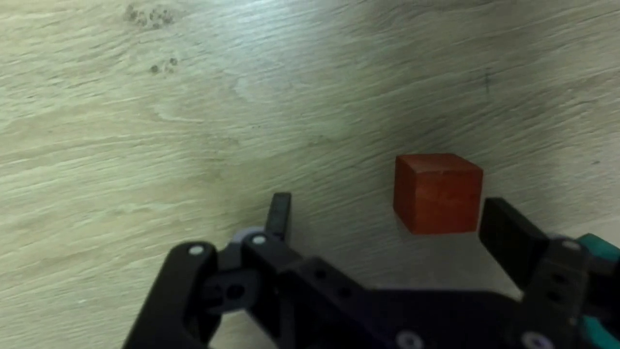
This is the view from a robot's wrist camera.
[request] Estimate the distance from the camera to the spot at (75, 141).
[reply] 21.1cm
[request] Camera distance of the green cube seen at (600, 247)?
[reply] 24.6cm
[request] In this picture, how far from the camera is the spot at (541, 50)?
[reply] 21.9cm
[request] Where along the depth axis is the spot at (117, 269), counting from the camera?
[reply] 23.6cm
[request] From where this photo was taken, how far away is the spot at (309, 187)?
[reply] 23.1cm
[request] Quick check: how far is the spot at (541, 50) from the green cube seen at (600, 247)?
[reply] 14.2cm
